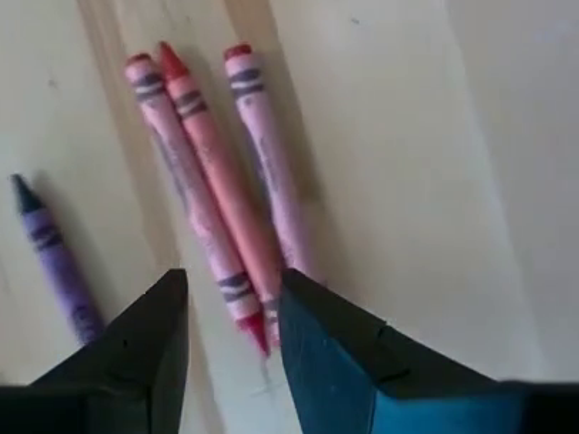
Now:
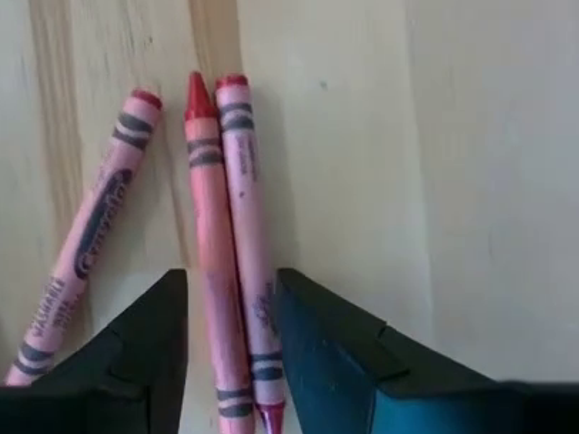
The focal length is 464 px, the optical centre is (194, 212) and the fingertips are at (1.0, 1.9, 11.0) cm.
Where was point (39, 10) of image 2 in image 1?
[92, 22]
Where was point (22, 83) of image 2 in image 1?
[88, 84]
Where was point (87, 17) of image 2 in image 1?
[132, 15]
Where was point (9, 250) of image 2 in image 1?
[108, 223]
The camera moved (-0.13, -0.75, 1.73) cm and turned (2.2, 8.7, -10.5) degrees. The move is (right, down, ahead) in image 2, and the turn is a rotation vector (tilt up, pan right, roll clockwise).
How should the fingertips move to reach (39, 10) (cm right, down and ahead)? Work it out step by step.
Same point in image 1: (92, 22)
Lens distortion: small
With the camera's turn undone = (92, 22) rotated by (-2.2, -8.7, 10.5) degrees = (54, 13)
Shift in x = 54 - 39 = 15 px
Pixels from centre = 54 - 194 = -140 px
Depth = (focal length * move right - pixels from centre * move ahead) / shift = (464 * (-0.13) - (-140) * 1.73) / 15 = (-60.32 - (-242.2)) / 15 = 181.88 / 15 = 12.1 cm
Right of the camera = (x - centre x) * depth / focal length = (39 - 194) * 12.1 / 464 = -4.0 cm
Down from the camera = (y - centre y) * depth / focal length = (10 - 212) * 12.1 / 464 = -5.3 cm
Offset = (right, down, depth) - fingertips = (-4.0, -5.3, 12.1) - (1.0, 1.9, 11.0) = (-5.0, -7.2, 1.1) cm
Between the fingers? no
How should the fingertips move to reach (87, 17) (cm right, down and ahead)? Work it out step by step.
Same point in image 1: (132, 15)
Lens distortion: small
With the camera's turn undone = (132, 15) rotated by (-2.2, -8.7, 10.5) degrees = (97, 16)
Shift in x = 97 - 87 = 10 px
Pixels from centre = 97 - 194 = -97 px
Depth = (focal length * move right - pixels from centre * move ahead) / shift = (464 * (-0.13) - (-97) * 1.73) / 10 = (-60.32 - (-167.81)) / 10 = 107.49 / 10 = 10.7 cm
Right of the camera = (x - centre x) * depth / focal length = (87 - 194) * 10.7 / 464 = -2.5 cm
Down from the camera = (y - centre y) * depth / focal length = (17 - 212) * 10.7 / 464 = -4.5 cm
Offset = (right, down, depth) - fingertips = (-2.5, -4.5, 10.7) - (1.0, 1.9, 11.0) = (-3.5, -6.4, -0.3) cm
Between the fingers? no
